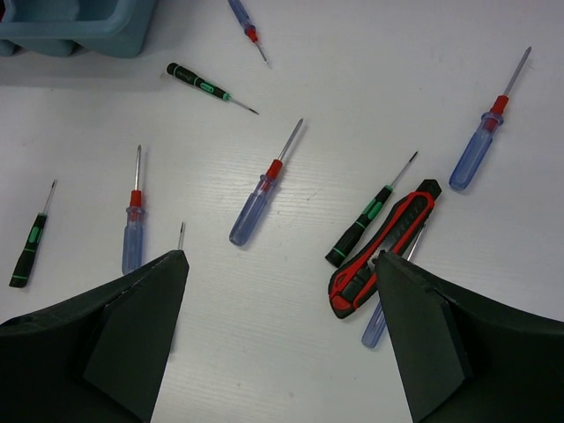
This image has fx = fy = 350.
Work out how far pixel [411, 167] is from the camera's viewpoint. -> 35 centimeters.
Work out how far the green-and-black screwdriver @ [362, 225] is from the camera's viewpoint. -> 34 centimeters.
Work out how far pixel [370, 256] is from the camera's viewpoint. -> 33 centimeters.
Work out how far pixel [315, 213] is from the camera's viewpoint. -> 37 centimeters.
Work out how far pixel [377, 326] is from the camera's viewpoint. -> 32 centimeters.
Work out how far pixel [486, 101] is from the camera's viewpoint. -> 35 centimeters.
